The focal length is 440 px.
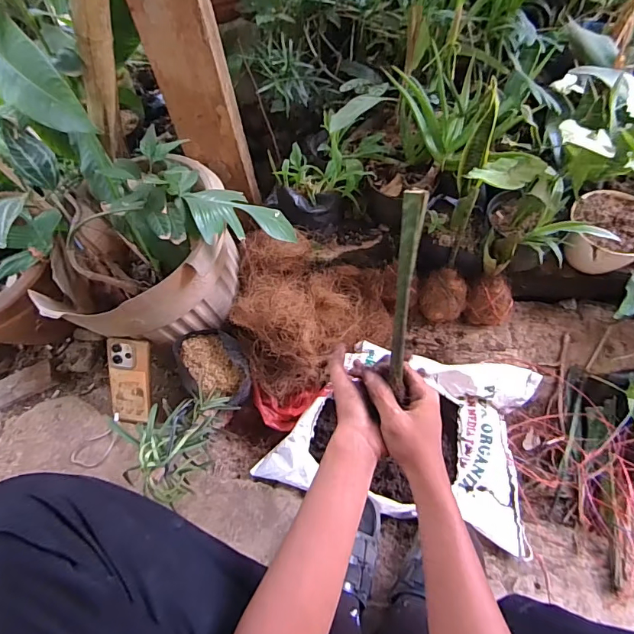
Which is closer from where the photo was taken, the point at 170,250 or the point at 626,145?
the point at 626,145

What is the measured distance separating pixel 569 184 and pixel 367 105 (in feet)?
1.264

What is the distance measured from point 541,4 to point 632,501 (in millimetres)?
1061

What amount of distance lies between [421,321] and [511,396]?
0.215m

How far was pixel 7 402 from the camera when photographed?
0.887 metres

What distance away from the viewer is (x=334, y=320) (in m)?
0.792

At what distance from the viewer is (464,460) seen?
75.6 cm

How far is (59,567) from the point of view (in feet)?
1.153

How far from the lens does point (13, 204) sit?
0.658m

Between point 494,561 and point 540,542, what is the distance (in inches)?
3.31

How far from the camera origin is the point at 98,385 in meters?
0.898

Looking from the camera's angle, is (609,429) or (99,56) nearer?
(99,56)

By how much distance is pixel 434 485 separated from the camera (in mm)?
464

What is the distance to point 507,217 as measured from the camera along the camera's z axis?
0.851 m

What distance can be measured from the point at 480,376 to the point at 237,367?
1.399 feet

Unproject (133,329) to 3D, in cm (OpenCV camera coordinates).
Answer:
(-30.8, 2.0, 72.3)

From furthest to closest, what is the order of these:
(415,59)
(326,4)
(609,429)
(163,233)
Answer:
1. (326,4)
2. (415,59)
3. (609,429)
4. (163,233)

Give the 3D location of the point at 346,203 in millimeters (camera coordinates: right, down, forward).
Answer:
(63, -249, 948)

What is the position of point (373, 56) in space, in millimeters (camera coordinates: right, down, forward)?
(144, -676, 1110)

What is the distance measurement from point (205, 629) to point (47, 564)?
17.1 centimetres

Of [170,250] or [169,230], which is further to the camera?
[170,250]

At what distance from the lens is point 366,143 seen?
0.928 m

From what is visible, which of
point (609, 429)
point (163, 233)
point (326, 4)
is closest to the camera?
point (163, 233)
